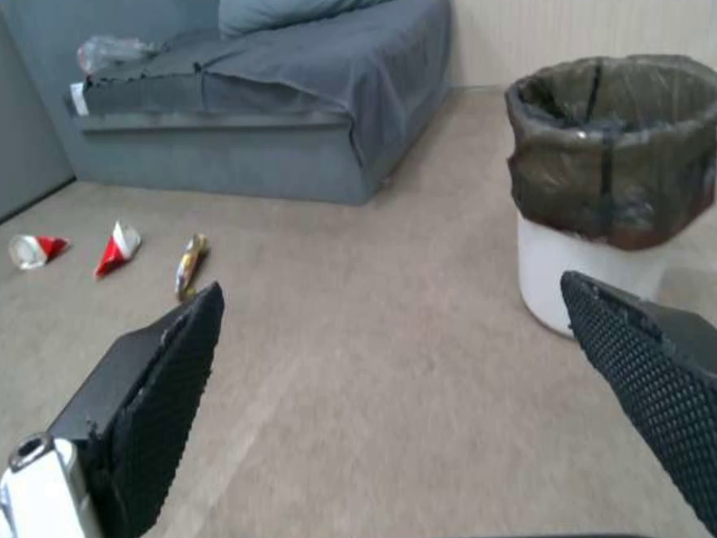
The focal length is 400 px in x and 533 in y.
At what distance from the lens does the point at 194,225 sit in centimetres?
118.3

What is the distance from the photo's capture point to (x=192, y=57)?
4.294ft

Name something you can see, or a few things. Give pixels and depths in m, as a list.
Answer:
- cups [115,249]: 1.066 m
- trash bin [614,188]: 0.487 m

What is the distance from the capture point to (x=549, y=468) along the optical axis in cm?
49.7

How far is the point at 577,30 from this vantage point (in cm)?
139.1

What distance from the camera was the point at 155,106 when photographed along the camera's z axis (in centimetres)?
126.8

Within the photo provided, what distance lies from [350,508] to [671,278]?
0.614m

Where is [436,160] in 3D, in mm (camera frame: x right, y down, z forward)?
(237, -246, 1215)

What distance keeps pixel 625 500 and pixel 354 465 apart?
0.327 m

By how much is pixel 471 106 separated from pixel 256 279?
1012 millimetres

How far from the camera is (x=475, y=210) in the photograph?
972mm

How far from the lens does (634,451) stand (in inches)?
19.37

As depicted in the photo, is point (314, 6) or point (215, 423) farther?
point (314, 6)

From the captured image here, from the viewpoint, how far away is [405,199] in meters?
1.067

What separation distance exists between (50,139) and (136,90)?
0.637 m

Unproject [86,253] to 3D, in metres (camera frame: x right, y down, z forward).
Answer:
(-0.809, -0.035, 1.169)

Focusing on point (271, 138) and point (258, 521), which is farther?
point (271, 138)

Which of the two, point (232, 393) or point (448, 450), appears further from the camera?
point (232, 393)
